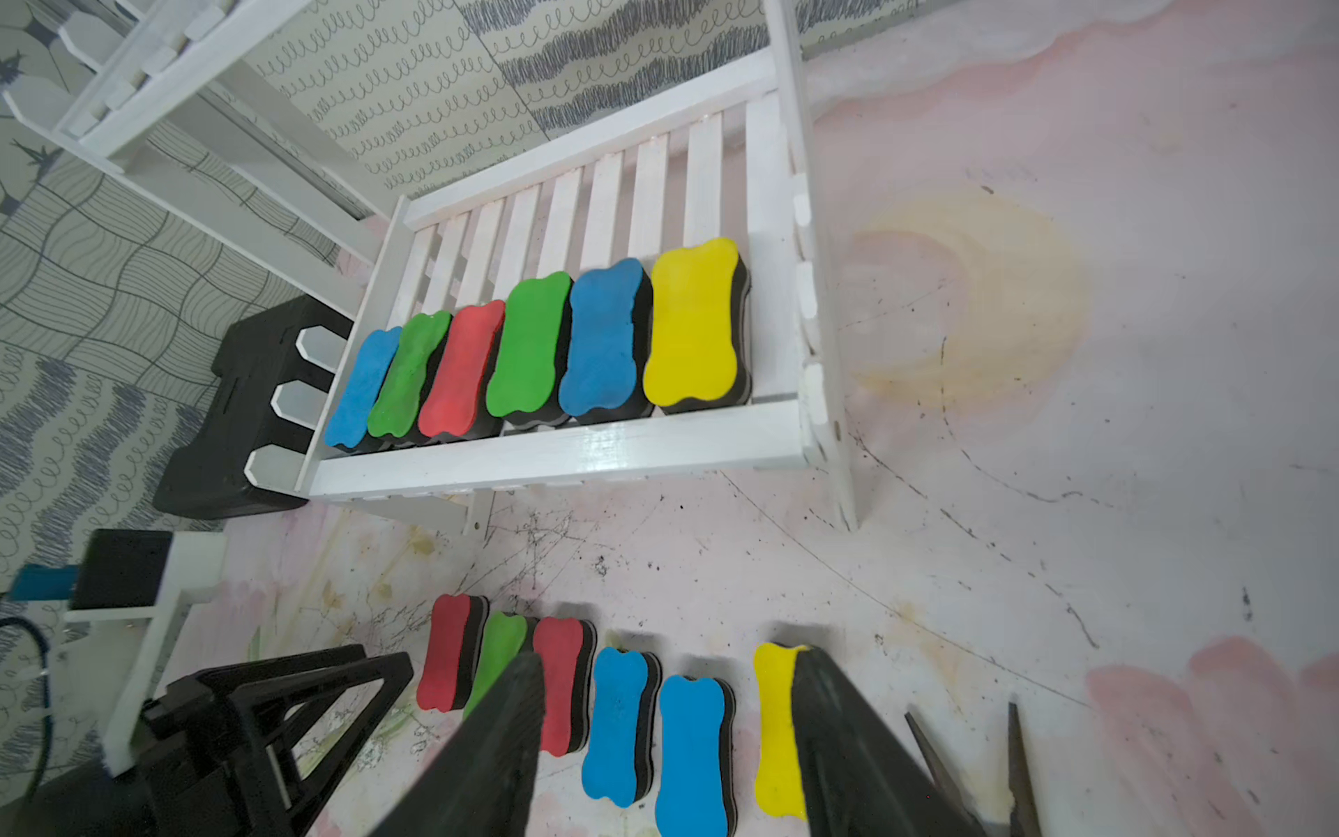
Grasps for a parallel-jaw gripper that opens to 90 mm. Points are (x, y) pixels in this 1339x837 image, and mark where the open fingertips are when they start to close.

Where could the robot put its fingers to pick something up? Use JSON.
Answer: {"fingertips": [[902, 762], [952, 732]]}

